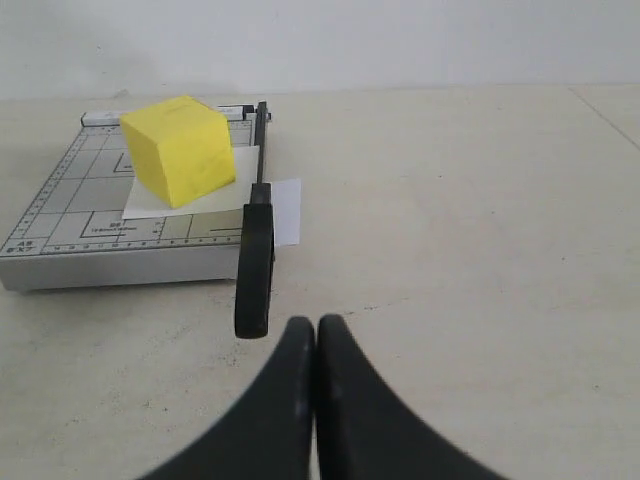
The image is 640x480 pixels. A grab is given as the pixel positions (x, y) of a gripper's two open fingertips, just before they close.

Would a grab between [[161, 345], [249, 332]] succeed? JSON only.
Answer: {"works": false, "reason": "finger_hits_object"}

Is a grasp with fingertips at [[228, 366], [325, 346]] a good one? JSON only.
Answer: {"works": false, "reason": "off_balance"}

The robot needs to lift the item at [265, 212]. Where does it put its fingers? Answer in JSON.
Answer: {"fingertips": [[226, 290], [293, 287]]}

